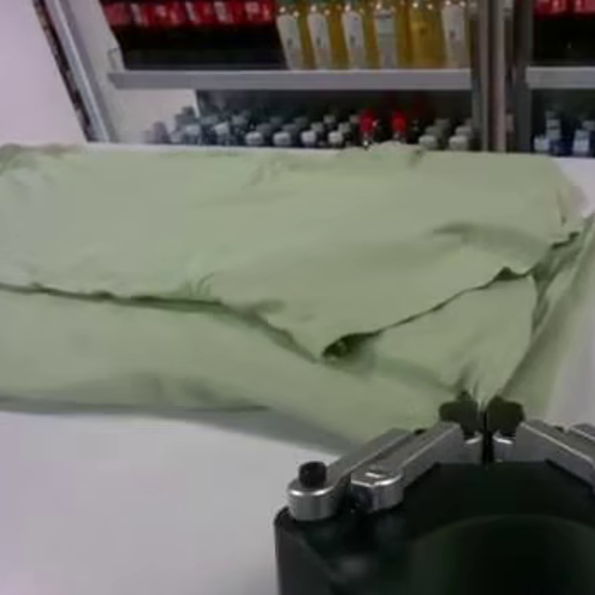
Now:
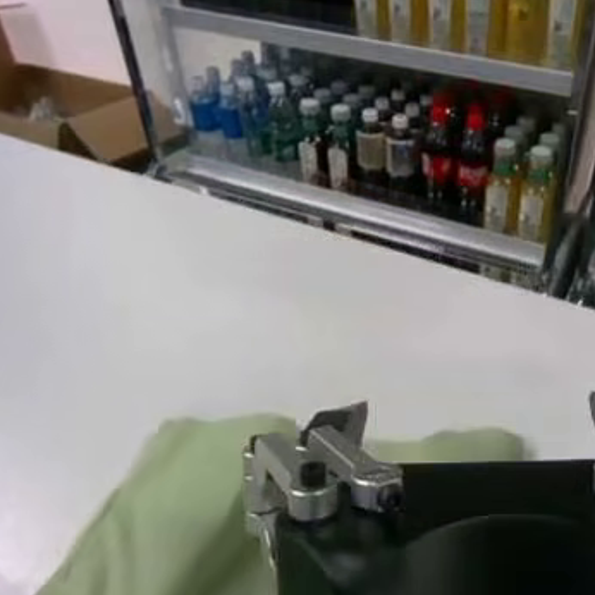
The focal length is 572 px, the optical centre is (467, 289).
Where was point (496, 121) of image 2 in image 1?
[416, 125]
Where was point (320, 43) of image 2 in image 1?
[255, 82]
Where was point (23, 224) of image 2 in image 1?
[91, 174]
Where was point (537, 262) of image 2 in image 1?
hidden
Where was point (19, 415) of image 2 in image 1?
[145, 239]
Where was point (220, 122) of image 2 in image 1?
hidden
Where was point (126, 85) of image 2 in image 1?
hidden
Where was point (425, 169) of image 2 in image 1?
hidden
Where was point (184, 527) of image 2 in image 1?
[268, 254]
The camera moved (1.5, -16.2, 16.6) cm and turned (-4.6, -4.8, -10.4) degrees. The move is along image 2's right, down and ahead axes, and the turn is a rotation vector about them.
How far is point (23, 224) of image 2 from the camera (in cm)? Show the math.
In image 1: (91, 174)
Lens distortion: small
Without the rotation = (91, 174) rotated by (4.6, 4.8, 10.4) degrees = (178, 72)
Disparity in x = 178 − 23 = 155 px
Pixels from centre = 178 − 467 = -289 px
Depth = (focal length × move right − pixels from centre × move ahead) / disparity = (572 × 1.5 − (-289) × 16.6) / 155 = (858 − (-4797.4)) / 155 = 5655.4 / 155 = 36.5 cm
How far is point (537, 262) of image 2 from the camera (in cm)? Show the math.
In image 1: hidden, so can't triangulate
Estimated depth ≈ 108.7 cm
